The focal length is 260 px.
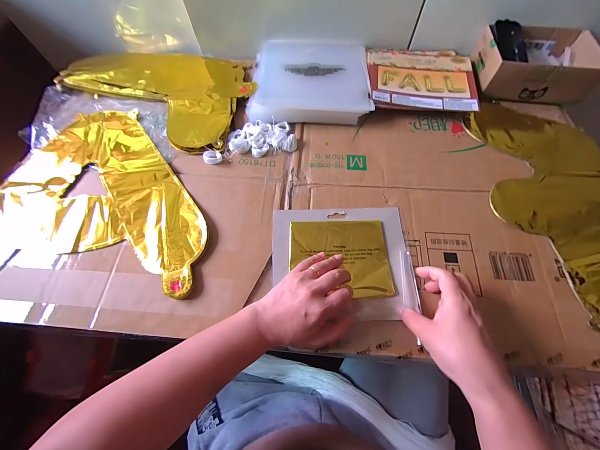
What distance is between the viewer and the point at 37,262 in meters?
0.393

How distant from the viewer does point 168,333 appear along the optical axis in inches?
13.33

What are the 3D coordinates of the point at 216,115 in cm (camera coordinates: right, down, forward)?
(-15.7, -20.7, 48.8)

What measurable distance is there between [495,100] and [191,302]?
0.660 metres

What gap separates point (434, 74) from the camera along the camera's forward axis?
1.678 ft

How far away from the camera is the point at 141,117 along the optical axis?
0.507 metres

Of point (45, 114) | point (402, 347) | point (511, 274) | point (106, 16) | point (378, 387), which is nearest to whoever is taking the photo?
point (402, 347)

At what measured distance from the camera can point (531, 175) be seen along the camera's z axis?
0.420 metres

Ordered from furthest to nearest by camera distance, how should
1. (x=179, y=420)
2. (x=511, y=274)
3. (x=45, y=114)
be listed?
(x=45, y=114) → (x=511, y=274) → (x=179, y=420)

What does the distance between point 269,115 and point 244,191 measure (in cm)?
15.4

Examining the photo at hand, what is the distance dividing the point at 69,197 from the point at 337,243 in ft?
1.489

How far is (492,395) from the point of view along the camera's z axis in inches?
9.34

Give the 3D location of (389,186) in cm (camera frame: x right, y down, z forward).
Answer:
(14.8, -6.3, 42.2)

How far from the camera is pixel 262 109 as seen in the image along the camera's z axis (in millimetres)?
464

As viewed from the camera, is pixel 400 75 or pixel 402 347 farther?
pixel 400 75

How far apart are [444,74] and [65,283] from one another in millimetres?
748

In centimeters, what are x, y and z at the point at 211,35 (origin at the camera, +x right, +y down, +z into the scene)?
(-19.3, -41.3, 56.1)

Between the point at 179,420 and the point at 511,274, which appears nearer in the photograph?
the point at 179,420

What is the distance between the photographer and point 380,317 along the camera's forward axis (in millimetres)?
337

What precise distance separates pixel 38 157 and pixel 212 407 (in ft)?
1.833

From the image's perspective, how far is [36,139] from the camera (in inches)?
19.44

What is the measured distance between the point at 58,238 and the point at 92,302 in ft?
0.439

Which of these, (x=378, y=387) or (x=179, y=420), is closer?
(x=179, y=420)
